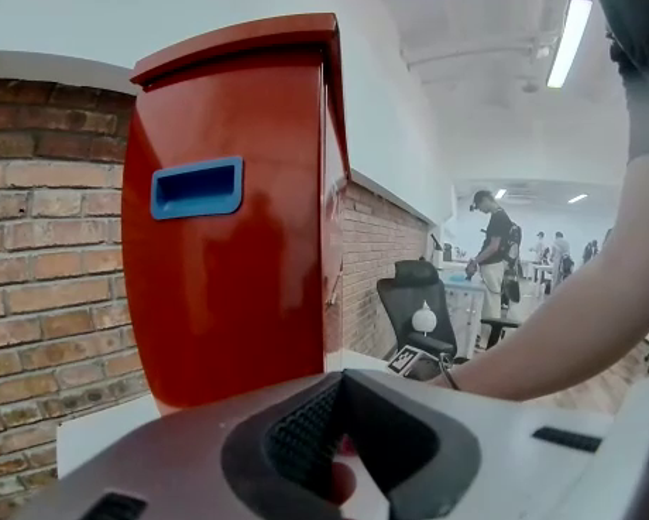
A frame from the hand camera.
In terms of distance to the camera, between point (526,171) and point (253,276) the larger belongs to point (526,171).
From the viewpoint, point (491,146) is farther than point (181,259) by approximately 208 cm.
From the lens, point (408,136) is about 148 cm away.
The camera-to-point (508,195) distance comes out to 261 cm.
